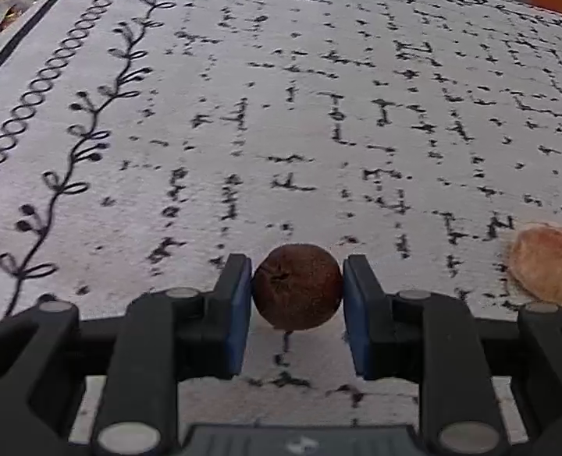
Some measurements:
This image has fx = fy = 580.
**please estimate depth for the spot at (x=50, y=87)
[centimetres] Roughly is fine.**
25

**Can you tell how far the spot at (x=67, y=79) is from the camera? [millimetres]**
257

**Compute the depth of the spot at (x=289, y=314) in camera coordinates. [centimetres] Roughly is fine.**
14

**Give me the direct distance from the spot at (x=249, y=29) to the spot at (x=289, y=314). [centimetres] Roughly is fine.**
23

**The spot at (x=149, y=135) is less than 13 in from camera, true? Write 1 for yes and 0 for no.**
1

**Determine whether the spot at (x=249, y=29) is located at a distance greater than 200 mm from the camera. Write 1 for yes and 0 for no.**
1

